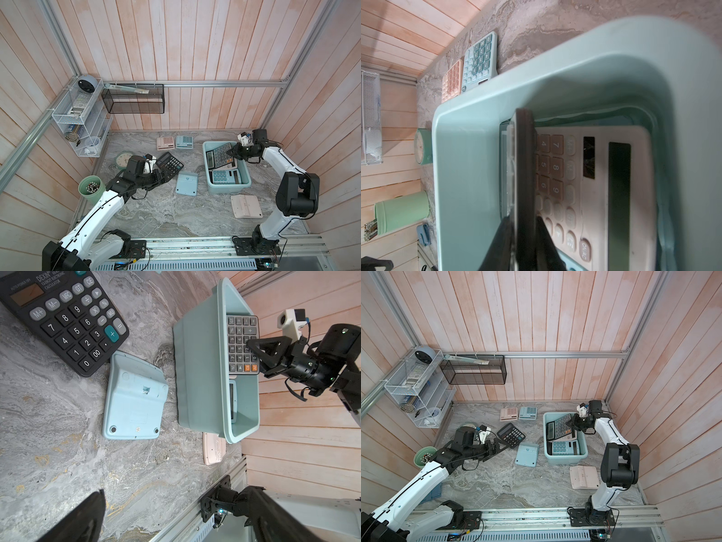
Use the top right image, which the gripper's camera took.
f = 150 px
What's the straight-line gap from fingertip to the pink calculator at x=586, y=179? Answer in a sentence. It measures 7.1 centimeters.
